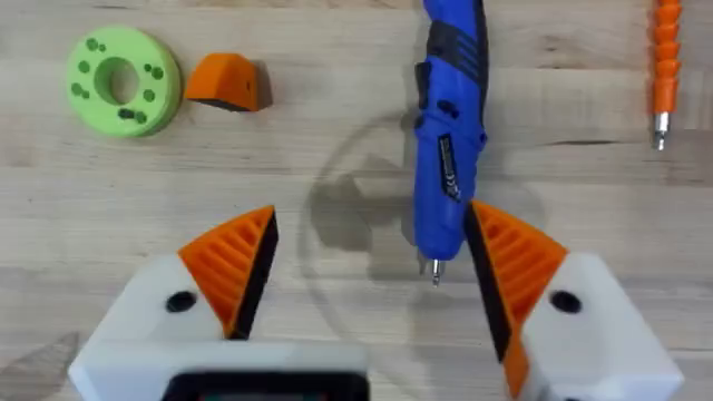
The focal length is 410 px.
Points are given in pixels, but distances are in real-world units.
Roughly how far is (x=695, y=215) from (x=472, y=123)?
20.8 centimetres

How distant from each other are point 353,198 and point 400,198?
40 mm

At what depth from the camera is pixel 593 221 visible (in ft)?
1.116

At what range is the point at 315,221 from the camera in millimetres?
354

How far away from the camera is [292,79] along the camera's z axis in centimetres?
34.3

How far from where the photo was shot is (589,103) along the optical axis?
0.331 metres

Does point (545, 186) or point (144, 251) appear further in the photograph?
point (144, 251)

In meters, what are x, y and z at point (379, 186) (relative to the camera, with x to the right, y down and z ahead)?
(0.015, -0.007, 0.348)

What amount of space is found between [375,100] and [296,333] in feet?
0.711

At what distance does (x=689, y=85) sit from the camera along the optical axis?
1.067 ft

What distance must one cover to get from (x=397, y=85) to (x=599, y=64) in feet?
0.536

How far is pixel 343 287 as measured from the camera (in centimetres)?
35.9

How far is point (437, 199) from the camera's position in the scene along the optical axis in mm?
303

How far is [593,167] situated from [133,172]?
0.393 meters

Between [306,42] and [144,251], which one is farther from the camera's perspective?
[144,251]

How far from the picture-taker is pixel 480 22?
0.299 metres

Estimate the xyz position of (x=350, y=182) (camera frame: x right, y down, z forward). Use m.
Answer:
(-0.009, -0.011, 0.349)

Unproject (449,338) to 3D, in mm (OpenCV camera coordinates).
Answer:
(77, 126, 358)

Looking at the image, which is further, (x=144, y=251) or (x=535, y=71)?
(x=144, y=251)

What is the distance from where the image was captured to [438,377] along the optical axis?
362 millimetres

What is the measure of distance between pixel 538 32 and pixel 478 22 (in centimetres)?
6.5
